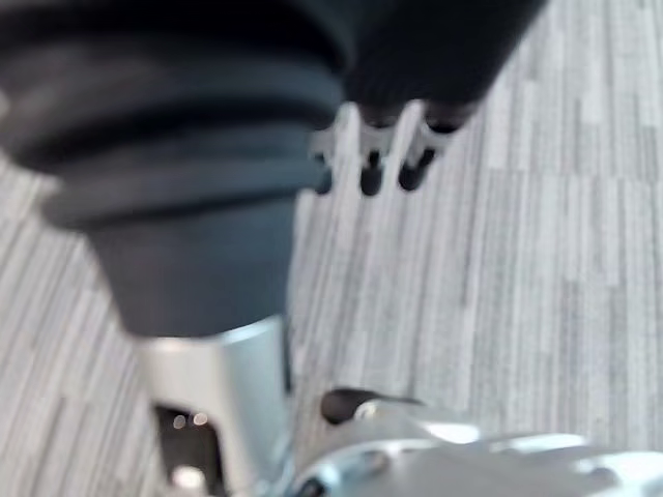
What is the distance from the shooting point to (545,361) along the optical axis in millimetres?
477

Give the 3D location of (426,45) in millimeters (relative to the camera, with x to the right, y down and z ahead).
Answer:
(17, -36, 51)

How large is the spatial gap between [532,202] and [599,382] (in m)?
0.30

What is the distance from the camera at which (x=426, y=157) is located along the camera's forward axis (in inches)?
5.97

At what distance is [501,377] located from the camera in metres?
0.48

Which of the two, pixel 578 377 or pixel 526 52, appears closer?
pixel 578 377

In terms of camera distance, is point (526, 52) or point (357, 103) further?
point (526, 52)

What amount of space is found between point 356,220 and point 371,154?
455mm

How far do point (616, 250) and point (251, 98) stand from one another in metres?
0.67

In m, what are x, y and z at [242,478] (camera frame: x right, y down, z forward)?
(-0.017, 0.046, 0.066)

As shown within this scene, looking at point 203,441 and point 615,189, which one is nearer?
point 203,441

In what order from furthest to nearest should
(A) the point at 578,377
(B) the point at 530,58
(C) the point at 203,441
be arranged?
(B) the point at 530,58 > (A) the point at 578,377 > (C) the point at 203,441

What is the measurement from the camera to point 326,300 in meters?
0.57

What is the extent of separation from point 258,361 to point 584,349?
0.59 meters

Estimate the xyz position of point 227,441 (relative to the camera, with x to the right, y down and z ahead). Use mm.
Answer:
(-19, 37, 63)

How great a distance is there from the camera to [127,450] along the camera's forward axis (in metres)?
0.56

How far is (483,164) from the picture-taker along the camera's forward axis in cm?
59.0

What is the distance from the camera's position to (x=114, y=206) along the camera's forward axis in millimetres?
51

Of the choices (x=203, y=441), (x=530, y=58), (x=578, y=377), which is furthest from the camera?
(x=530, y=58)

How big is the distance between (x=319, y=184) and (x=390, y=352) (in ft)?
1.65

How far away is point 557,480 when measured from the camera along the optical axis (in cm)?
17.7

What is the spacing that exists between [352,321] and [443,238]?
221mm

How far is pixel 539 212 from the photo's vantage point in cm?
54.2
